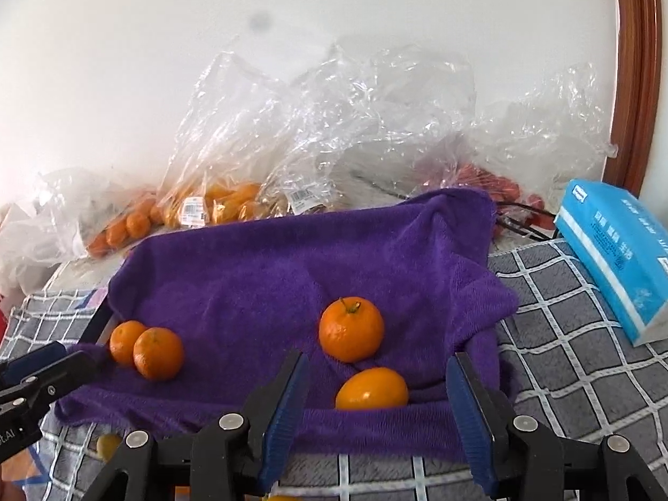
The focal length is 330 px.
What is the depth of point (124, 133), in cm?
38.8
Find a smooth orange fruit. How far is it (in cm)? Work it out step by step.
Pixel: (350, 335)
Edges: (318, 329), (383, 329)
Size in the image = 383 - 318 = 65 px
Physical size ≈ 4.2 cm
Depth = focal length * physical size / size in the image = 330 * 4.2 / 65 = 21.3 cm
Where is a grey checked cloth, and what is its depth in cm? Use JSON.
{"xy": [632, 390], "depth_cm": 16.1}
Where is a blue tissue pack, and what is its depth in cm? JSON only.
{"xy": [653, 286], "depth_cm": 16.8}
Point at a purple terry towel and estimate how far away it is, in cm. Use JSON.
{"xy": [243, 294], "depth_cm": 27.7}
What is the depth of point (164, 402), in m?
0.16
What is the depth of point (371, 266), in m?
0.29
